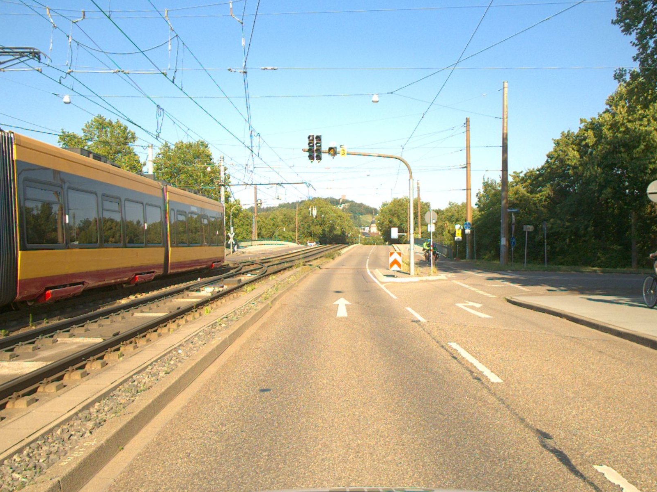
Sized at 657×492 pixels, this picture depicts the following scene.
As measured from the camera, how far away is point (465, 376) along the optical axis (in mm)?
7687

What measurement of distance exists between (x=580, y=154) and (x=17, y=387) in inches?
1804

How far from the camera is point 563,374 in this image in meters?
7.85

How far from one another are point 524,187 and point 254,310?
40.6 meters

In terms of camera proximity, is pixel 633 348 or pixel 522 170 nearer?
pixel 633 348

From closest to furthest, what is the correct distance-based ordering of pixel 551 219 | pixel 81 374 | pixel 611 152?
pixel 81 374
pixel 611 152
pixel 551 219

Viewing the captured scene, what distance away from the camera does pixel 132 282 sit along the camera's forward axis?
792 inches

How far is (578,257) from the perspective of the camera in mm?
46253

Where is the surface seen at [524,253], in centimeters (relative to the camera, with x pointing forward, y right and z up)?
(5066, 1511, -54)

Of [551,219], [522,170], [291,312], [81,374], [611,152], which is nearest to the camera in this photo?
[81,374]

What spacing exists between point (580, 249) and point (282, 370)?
4366 centimetres

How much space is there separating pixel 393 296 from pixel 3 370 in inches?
508

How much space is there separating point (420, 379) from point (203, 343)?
3127mm

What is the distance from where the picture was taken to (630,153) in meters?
41.3

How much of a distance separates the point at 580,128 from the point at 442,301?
3388 cm

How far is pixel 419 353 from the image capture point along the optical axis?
30.7ft

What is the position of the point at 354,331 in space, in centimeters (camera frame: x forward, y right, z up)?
(1156, 45, -143)

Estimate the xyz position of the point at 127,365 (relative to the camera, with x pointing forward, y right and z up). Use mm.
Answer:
(7331, -2202, -1248)

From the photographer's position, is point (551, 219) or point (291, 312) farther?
point (551, 219)

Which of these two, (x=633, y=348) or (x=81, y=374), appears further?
(x=633, y=348)

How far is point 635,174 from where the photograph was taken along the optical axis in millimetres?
42198

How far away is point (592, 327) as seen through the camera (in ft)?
40.0

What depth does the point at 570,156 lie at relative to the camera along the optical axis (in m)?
43.1
